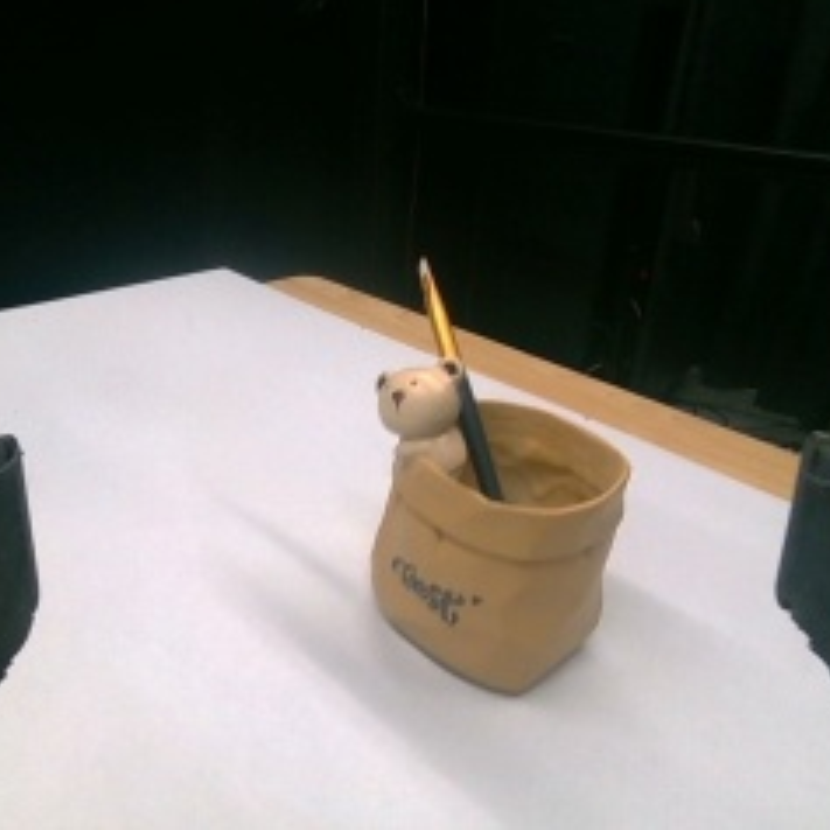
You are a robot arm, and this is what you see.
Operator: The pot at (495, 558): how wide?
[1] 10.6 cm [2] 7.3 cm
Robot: [2] 7.3 cm
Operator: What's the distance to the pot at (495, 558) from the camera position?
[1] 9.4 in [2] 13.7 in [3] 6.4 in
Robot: [1] 9.4 in
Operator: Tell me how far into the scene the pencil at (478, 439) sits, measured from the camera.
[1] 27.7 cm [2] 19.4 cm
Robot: [1] 27.7 cm
